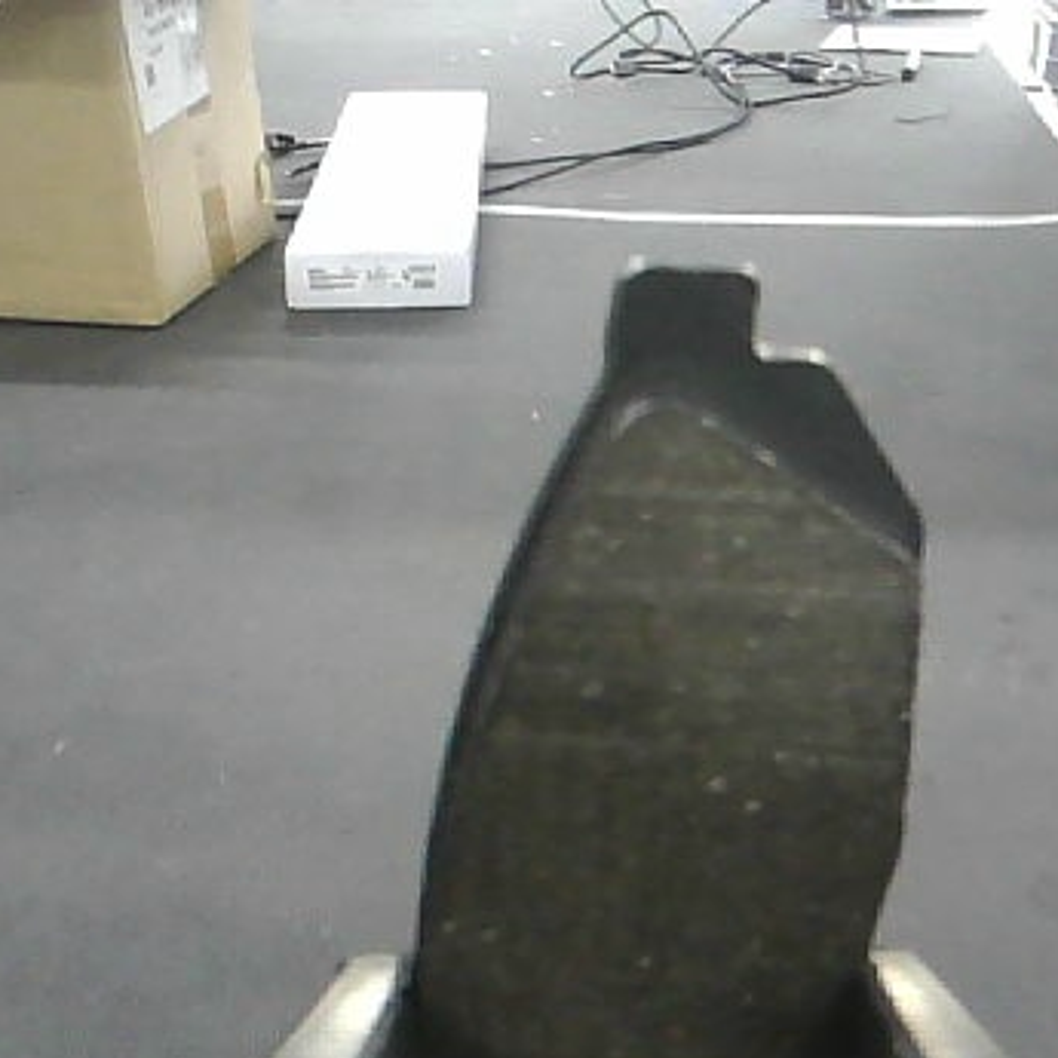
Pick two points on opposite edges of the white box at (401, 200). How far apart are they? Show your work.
Actual size ~ 13.6 cm
Endpoints: (308, 200), (476, 200)
Size in the image = 476 - 308 = 168 px
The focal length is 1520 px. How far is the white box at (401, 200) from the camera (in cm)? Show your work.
Distance from the camera = focal length * actual size / size in the image = 1520 * 13.6 / 168 = 123.0 cm
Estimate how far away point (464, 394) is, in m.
1.007
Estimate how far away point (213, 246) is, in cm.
118.1
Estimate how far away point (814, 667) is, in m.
0.115
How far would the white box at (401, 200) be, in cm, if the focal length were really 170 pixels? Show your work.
Distance from the camera = focal length * actual size / size in the image = 170 * 13.6 / 168 = 13.8 cm
